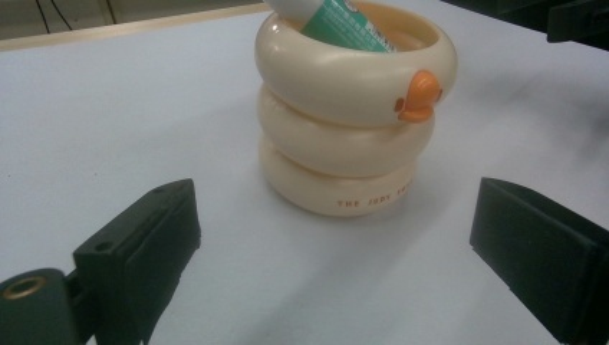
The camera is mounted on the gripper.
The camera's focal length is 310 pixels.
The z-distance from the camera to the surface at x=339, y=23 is 13.8 centimeters.
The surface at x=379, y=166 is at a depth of 15.2 centimeters.
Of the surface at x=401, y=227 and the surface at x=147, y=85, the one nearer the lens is the surface at x=401, y=227.
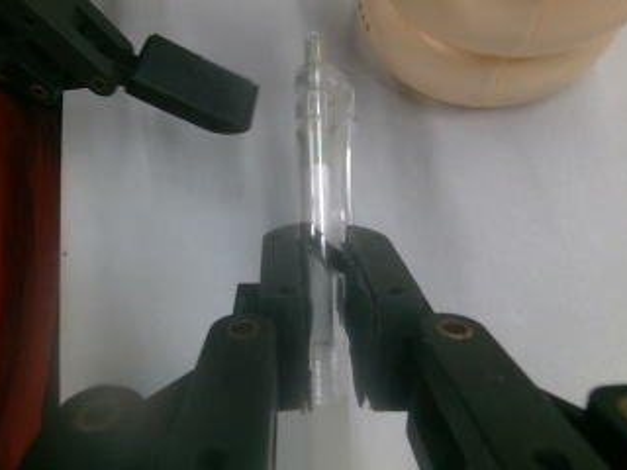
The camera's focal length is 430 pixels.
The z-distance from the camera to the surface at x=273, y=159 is 18.1 centimeters.
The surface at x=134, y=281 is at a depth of 17.1 centimeters.
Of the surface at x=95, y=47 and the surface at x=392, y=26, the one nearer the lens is the surface at x=95, y=47.
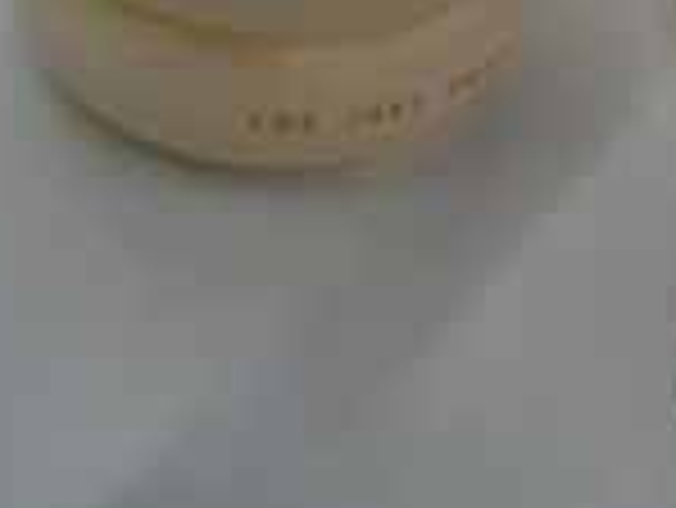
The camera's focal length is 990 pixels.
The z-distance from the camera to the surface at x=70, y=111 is 19.3 centimeters.
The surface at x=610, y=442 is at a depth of 17.0 centimeters.
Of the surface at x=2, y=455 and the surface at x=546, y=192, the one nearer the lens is the surface at x=2, y=455.
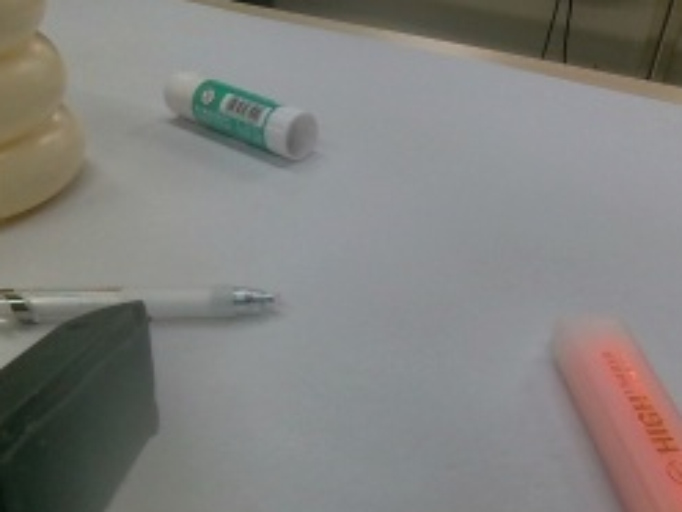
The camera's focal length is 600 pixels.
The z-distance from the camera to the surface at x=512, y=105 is 37.2 centimeters.
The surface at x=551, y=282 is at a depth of 22.6 centimeters.
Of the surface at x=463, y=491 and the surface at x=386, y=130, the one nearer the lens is the surface at x=463, y=491.
